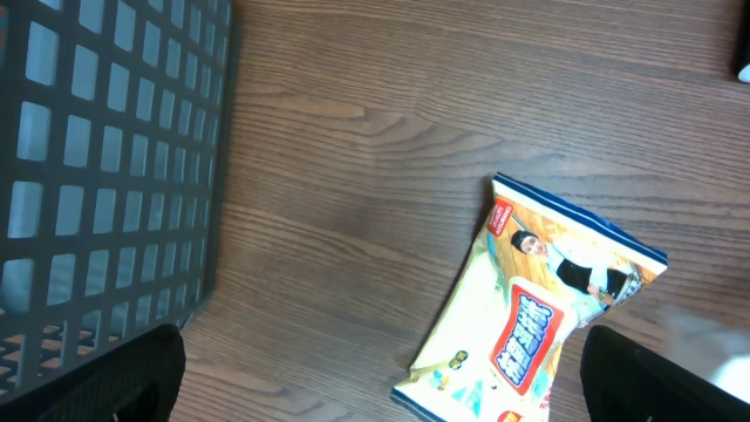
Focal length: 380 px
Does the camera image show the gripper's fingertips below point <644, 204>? Yes.
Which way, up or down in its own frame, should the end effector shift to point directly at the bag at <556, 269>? Shift down.
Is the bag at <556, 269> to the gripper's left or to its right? Right, I think.
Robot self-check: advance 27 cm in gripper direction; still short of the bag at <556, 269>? no
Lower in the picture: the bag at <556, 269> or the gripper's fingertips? The gripper's fingertips are lower in the picture.
